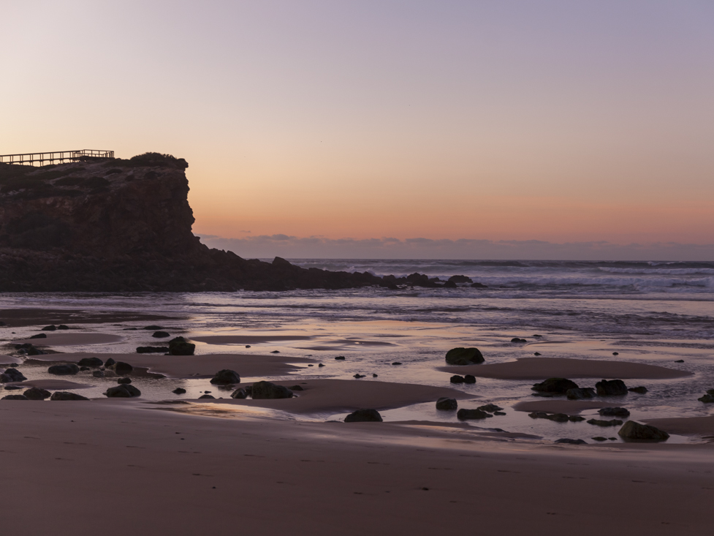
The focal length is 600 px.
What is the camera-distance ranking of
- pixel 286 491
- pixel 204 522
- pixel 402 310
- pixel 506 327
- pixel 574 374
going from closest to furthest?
pixel 204 522, pixel 286 491, pixel 574 374, pixel 506 327, pixel 402 310

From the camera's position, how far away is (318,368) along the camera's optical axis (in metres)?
11.9

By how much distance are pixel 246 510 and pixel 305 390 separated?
240 inches

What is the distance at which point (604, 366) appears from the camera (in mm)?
11888

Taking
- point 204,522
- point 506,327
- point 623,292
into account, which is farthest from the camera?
point 623,292

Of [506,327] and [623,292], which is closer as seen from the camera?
[506,327]

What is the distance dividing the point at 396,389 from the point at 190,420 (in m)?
3.94

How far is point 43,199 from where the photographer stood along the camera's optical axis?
46.7 metres

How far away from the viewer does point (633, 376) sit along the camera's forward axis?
10.9 meters

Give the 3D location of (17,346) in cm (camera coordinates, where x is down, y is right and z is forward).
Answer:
(175, -761, 1364)

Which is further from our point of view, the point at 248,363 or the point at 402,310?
the point at 402,310

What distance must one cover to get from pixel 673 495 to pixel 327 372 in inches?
307

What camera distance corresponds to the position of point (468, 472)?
4561mm

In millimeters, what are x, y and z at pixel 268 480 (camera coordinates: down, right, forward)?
(1466, -608, 4146)

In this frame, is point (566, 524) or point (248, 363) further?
point (248, 363)

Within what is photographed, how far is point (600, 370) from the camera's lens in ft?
38.0

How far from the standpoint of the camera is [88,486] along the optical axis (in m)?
3.82

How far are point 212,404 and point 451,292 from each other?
3532 centimetres

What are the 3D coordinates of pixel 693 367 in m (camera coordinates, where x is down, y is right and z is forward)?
(1.99, 6.74, 11.81)

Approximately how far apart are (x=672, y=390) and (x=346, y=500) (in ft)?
25.9

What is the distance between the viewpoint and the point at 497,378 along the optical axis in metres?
11.1

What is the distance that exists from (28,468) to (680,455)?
543 centimetres

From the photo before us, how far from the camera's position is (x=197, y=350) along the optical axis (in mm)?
14229
